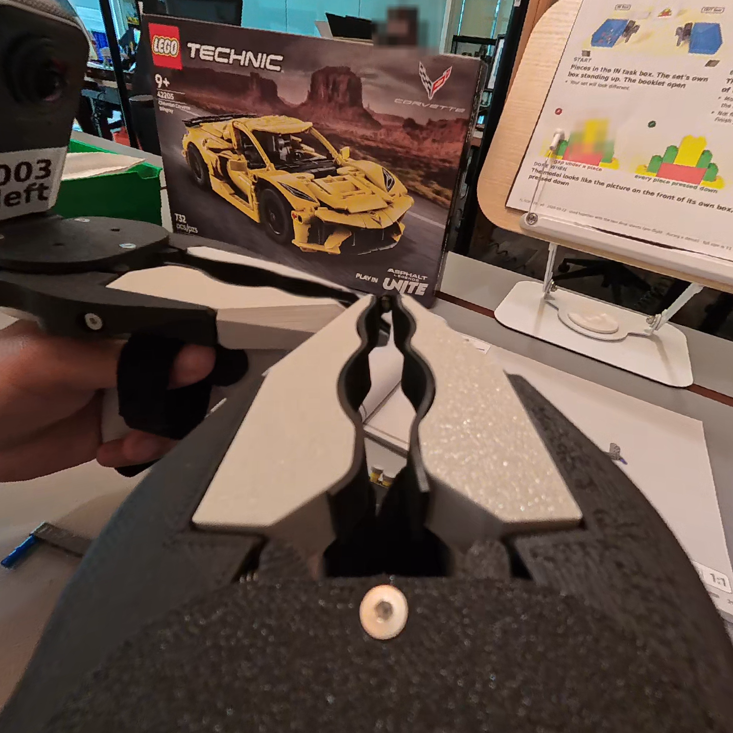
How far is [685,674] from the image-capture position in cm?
4.8

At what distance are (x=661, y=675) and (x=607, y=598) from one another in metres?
0.010

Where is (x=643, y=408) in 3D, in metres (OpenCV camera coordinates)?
(0.268, 0.038, 0.367)

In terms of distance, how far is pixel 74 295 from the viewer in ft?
0.432

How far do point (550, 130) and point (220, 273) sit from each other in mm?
383

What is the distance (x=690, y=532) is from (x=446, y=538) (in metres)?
0.295

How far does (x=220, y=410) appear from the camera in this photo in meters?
0.089

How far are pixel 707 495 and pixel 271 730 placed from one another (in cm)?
37.0

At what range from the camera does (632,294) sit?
6.638 ft

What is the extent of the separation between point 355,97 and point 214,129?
0.184 m

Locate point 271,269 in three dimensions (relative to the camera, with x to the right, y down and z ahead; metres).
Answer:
(-0.042, -0.045, 0.178)

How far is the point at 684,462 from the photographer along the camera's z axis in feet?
1.034

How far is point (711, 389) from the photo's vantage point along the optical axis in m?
0.405

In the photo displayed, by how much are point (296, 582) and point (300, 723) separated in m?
0.014

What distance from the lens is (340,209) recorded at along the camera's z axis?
46.0 cm

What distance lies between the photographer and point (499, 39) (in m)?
2.200

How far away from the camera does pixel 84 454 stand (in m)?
0.197

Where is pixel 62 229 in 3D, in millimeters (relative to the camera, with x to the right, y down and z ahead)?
(-128, -60, 172)
